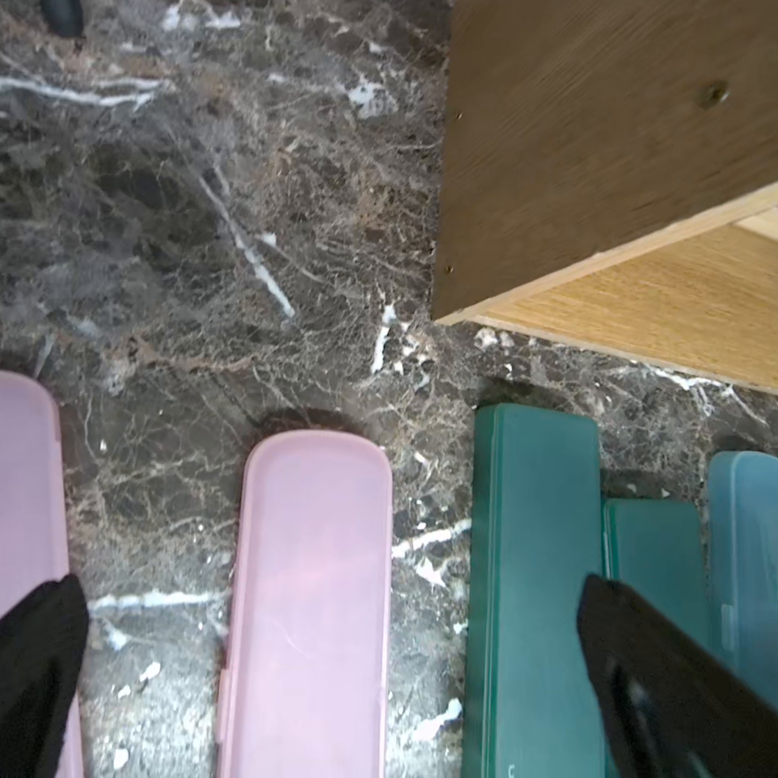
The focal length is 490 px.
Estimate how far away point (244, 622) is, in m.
0.216
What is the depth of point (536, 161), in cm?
22.7
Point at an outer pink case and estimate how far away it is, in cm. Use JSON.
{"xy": [302, 699], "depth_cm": 21.6}
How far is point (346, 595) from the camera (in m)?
0.230
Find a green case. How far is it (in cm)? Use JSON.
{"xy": [537, 504], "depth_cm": 26.5}
